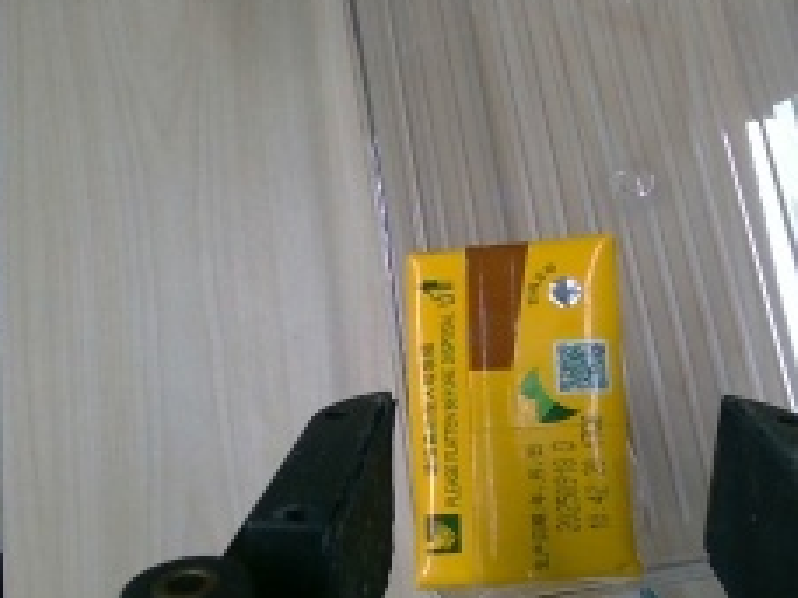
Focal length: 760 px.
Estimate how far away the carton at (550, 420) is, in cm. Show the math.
Actual size ≈ 4.0 cm
Opposite edges: (410, 431), (629, 414)
Size in the image = √((629 − 410)² + (431 − 414)²) = 220 px
Depth = focal length × actual size ÷ size in the image = 760 × 4.0 ÷ 220 = 13.8 cm
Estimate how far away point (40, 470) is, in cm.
26.5
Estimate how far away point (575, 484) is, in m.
0.134
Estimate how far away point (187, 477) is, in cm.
25.9
